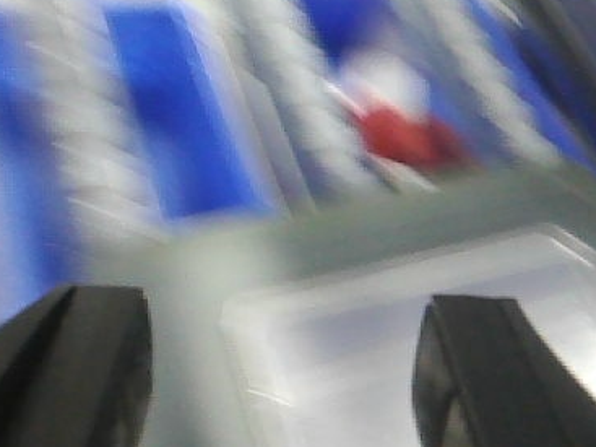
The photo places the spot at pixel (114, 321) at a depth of 10.5 centimeters.
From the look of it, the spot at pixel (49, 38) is 48.5 centimeters from the camera.
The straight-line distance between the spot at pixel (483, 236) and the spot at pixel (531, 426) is 36.8 centimeters.
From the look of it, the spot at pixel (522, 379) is 9.5 centimeters from the camera.
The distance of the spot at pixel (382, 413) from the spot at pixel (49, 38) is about 29.8 centimeters.
